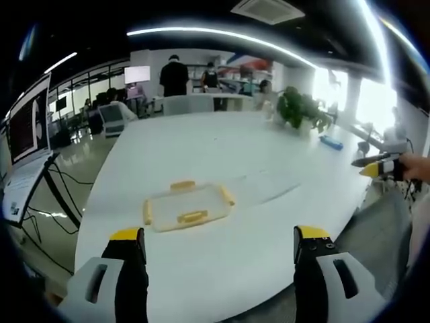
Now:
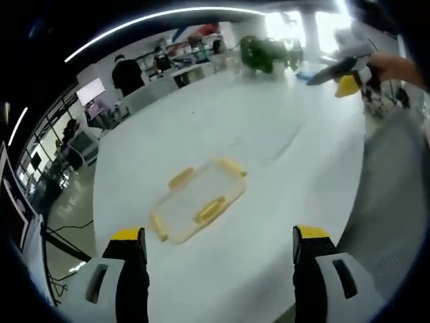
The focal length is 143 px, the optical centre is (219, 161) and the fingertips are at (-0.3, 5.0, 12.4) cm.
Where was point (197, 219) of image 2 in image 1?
[180, 219]
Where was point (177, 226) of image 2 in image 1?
[162, 218]
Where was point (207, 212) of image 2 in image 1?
[189, 217]
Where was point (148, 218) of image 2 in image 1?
[143, 204]
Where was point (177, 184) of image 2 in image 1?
[177, 188]
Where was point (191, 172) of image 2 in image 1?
[192, 185]
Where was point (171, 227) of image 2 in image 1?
[157, 217]
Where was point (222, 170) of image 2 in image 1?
[216, 193]
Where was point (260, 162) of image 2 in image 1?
[251, 200]
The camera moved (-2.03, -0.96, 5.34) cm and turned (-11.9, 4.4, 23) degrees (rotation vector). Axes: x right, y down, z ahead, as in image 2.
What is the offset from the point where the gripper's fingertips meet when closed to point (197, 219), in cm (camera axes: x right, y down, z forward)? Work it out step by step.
Same point in image 1: (180, 219)
Lens distortion: too large to triangulate
Depth by eye ≈ 20.9 cm
Right of the camera ≈ -3.4 cm
Down from the camera ≈ 9.0 cm
From the fingertips = (right, down, depth) − fingertips = (-3.4, 9.0, 20.9) − (-0.3, 5.0, 12.4) = (-3.1, 4.0, 8.5) cm
Between the fingers? no
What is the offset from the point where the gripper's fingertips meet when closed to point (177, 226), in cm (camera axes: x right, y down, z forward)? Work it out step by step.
Same point in image 1: (162, 218)
Lens distortion: too large to triangulate
Depth by eye ≈ 22.8 cm
Right of the camera ≈ -7.4 cm
Down from the camera ≈ 11.5 cm
From the fingertips = (right, down, depth) − fingertips = (-7.4, 11.5, 22.8) − (-0.3, 5.0, 12.4) = (-7.1, 6.5, 10.4) cm
Between the fingers? no
